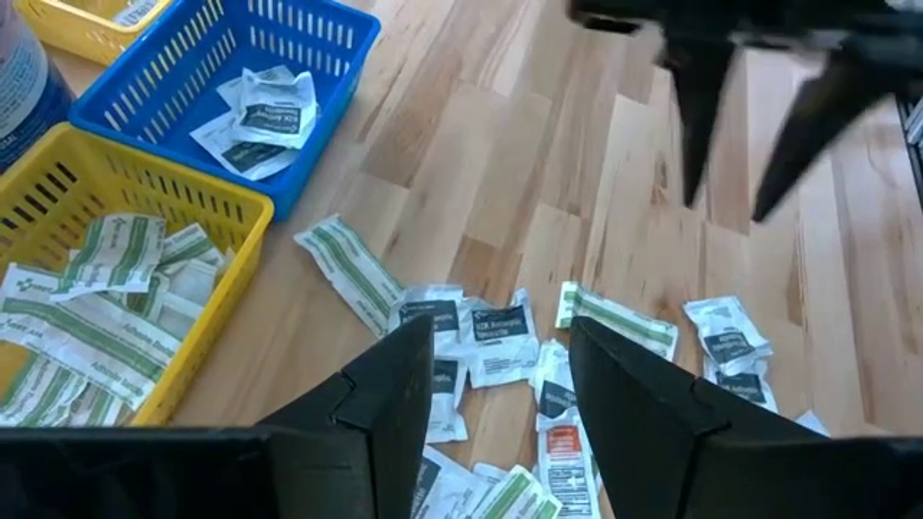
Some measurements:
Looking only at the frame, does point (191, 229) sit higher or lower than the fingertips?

Point (191, 229) is higher in the frame.

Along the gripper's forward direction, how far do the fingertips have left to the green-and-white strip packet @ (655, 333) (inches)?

About 7.2 in along the axis.

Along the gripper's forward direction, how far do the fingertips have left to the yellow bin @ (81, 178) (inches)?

About 5.7 in along the axis.

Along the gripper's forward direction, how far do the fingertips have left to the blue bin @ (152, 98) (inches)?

About 7.5 in along the axis.

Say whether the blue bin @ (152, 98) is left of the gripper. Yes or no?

yes

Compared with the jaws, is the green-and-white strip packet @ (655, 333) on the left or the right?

My answer: right.

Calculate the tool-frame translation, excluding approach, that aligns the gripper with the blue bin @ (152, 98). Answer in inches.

Aligning the claw with the blue bin @ (152, 98) in the gripper's own frame takes 7.7 in to the left and 2.1 in up.

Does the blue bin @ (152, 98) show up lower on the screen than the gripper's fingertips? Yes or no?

No.

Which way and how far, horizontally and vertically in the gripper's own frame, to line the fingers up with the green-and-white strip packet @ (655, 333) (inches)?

It's 4.6 in to the right and 3.8 in down in the gripper's frame.

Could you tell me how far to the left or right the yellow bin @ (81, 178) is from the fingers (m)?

Estimate: 0.212 m to the left.

